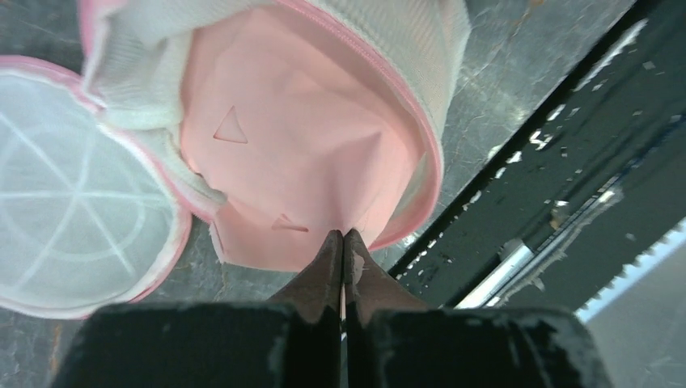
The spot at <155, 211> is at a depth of 22.6 centimetres.
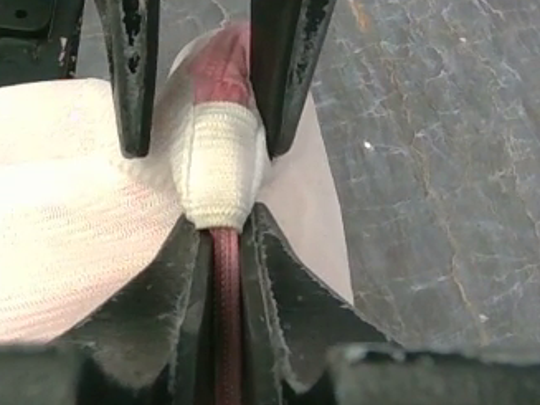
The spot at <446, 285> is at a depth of 36.8 centimetres.
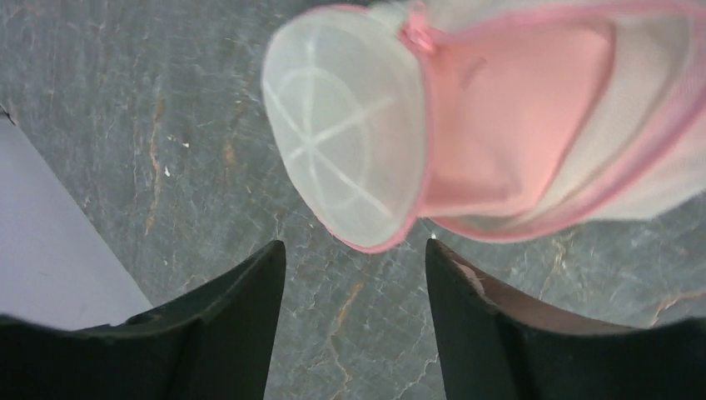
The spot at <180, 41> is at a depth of 32.4 centimetres.
